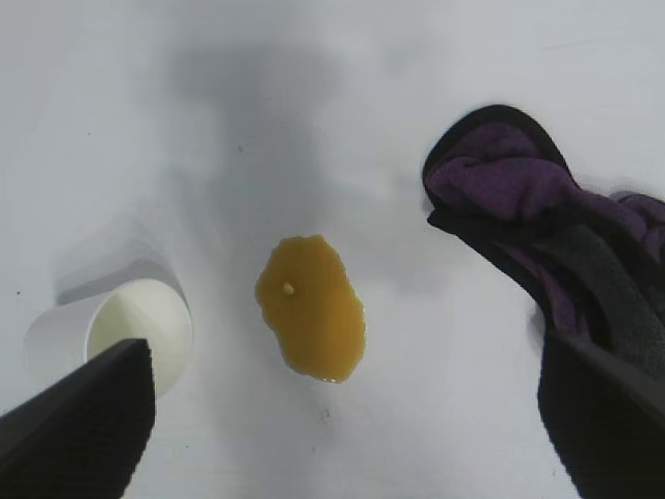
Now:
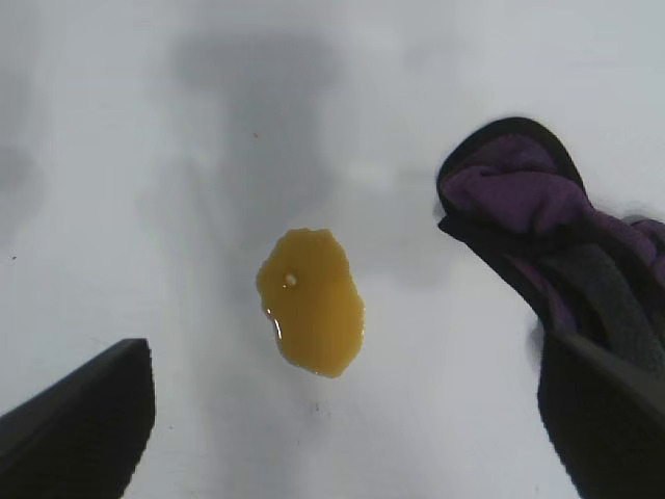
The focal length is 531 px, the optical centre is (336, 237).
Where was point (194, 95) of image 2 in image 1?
[177, 115]
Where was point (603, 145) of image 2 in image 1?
[583, 124]
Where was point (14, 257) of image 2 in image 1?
[18, 292]
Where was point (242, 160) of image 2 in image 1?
[230, 175]
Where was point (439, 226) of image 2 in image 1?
[428, 220]
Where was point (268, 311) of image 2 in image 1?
[270, 321]
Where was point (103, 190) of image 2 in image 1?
[98, 218]
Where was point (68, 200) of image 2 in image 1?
[65, 230]
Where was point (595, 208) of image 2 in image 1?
[581, 188]
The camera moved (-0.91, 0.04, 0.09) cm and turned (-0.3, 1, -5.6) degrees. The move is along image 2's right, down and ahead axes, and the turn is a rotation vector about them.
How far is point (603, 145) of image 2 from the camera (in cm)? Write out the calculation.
Same point in image 1: (583, 124)
Lens distortion: small
With the camera's turn undone = (583, 124) rotated by (0.3, -1, 5.6) degrees = (582, 146)
Parallax in x = 582 − 603 = -21 px
Pixels from centre = 582 − 336 = 246 px
Depth = (focal length × move right − pixels from centre × move ahead) / parallax = (531 × (-0.91) − 246 × 0.09) / (-21) = (-483.21 − 22.14) / (-21) = -505.35 / (-21) = 24.1 cm
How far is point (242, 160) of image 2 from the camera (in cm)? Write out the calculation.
Same point in image 1: (230, 175)
Lens distortion: small
With the camera's turn undone = (230, 175) rotated by (0.3, -1, 5.6) degrees = (227, 161)
Parallax in x = 227 − 242 = -15 px
Pixels from centre = 227 − 336 = -109 px
Depth = (focal length × move right − pixels from centre × move ahead) / parallax = (531 × (-0.91) − (-109) × 0.09) / (-15) = (-483.21 − (-9.81)) / (-15) = -473.4 / (-15) = 31.6 cm
